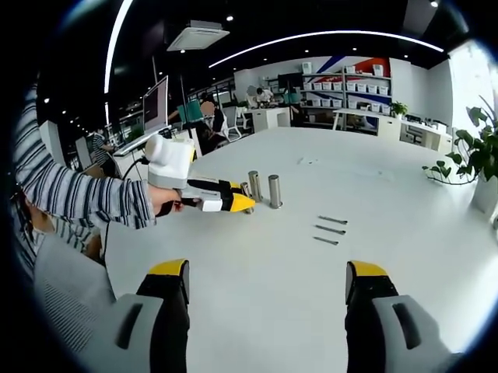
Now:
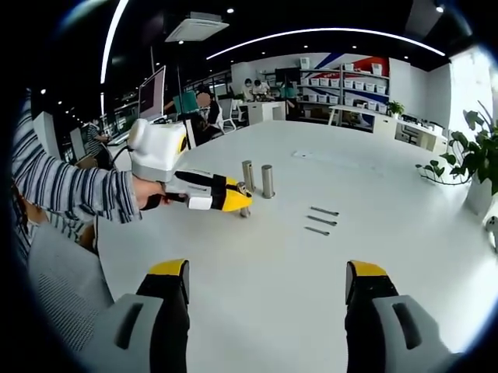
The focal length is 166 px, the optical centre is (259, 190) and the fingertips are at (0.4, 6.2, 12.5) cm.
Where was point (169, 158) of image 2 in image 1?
[184, 169]
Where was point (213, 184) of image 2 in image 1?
[221, 189]
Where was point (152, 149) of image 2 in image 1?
[169, 161]
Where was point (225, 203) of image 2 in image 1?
[232, 206]
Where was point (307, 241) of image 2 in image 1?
[315, 251]
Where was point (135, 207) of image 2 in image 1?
[151, 213]
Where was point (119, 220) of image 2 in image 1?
[134, 225]
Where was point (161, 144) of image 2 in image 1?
[176, 156]
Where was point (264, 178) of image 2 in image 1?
[272, 188]
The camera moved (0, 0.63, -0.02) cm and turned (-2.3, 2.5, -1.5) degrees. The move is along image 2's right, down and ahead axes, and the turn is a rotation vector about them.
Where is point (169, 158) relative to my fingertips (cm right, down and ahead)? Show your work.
In image 1: (184, 169)
Lens distortion: too large to triangulate
Depth by eye ~ 17.0 cm
Right of the camera ~ -10.5 cm
Down from the camera ~ -3.7 cm
Offset = (right, down, depth) - fingertips = (-10.5, -3.7, 17.0) - (0.4, 6.2, 12.5) = (-10.9, -9.9, 4.5) cm
Is that point where the fingertips would close? no
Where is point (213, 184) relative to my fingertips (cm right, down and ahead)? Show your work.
In image 1: (221, 189)
Lens distortion: small
Without the rotation = (221, 189) rotated by (2.3, -2.5, 1.5) degrees = (213, 181)
Shift in y = 181 - 184 = -3 px, too small to triangulate
Depth by eye ~ 24.5 cm
Right of the camera ~ -6.9 cm
Down from the camera ~ -1.0 cm
Offset = (right, down, depth) - fingertips = (-6.9, -1.0, 24.5) - (0.4, 6.2, 12.5) = (-7.3, -7.2, 12.0) cm
Is that point where the fingertips would close? no
